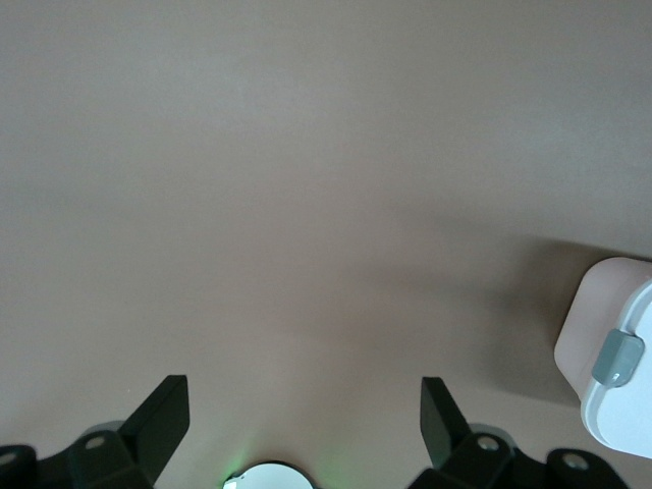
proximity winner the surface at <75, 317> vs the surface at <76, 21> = The surface at <76, 21>.
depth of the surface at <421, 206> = 56 centimeters.
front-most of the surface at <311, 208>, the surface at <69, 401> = The surface at <311, 208>.
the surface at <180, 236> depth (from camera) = 59 centimeters.
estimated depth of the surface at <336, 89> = 53 centimeters.
